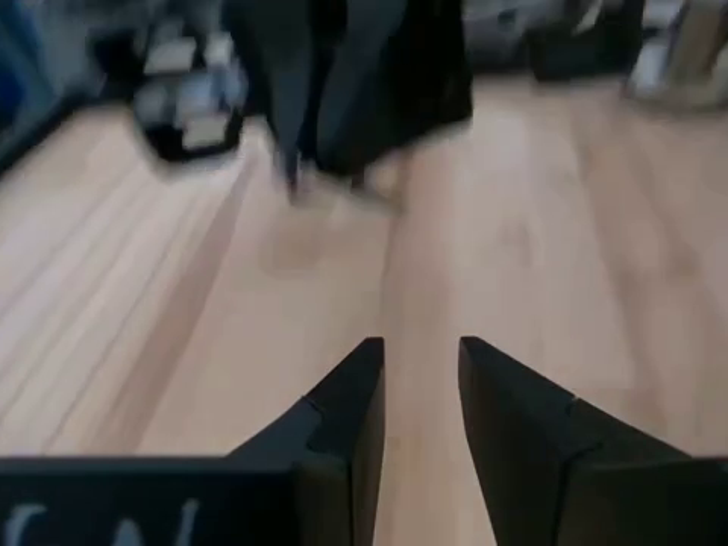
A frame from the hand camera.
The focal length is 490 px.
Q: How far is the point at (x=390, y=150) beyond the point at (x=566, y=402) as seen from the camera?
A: It's 64 mm farther away.
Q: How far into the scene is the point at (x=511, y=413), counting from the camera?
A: Close to 74 mm.
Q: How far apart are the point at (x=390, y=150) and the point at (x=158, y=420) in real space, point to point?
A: ~201 mm
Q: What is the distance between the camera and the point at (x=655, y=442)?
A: About 61 mm from the camera.
